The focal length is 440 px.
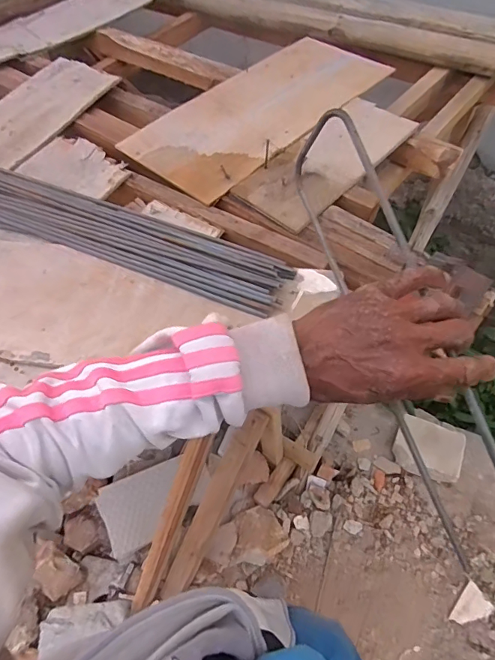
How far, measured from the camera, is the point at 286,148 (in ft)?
2.67

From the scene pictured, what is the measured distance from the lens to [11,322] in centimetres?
63.8

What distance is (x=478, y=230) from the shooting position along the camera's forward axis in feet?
5.71

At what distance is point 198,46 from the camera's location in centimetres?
137.7

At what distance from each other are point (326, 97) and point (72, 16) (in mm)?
773

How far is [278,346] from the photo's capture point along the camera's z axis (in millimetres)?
319

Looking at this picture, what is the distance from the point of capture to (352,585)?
132.7cm

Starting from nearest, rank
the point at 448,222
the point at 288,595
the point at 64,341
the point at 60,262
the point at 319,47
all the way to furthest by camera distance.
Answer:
the point at 64,341, the point at 60,262, the point at 319,47, the point at 288,595, the point at 448,222

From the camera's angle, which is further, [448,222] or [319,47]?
[448,222]

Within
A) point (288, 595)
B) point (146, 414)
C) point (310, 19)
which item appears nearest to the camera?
point (146, 414)

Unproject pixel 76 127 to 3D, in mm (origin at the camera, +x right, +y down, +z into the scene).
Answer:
(-344, -406, 894)

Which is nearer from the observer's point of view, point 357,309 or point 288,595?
point 357,309

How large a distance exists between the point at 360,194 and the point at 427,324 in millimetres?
491

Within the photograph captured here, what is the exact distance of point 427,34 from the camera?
109.8 centimetres

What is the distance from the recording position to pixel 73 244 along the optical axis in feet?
2.30

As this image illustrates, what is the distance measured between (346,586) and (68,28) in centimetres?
174.3

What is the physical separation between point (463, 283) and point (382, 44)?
84.7 centimetres

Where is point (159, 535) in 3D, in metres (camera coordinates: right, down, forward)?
(-0.220, 0.515, 1.113)

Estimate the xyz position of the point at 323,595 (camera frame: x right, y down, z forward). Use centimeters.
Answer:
(22.6, 78.5, 131.8)

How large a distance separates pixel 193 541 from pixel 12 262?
35.23 inches

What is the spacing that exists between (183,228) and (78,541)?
3.542ft

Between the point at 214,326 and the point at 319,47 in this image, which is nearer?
the point at 214,326

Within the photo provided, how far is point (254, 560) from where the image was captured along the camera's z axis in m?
1.28
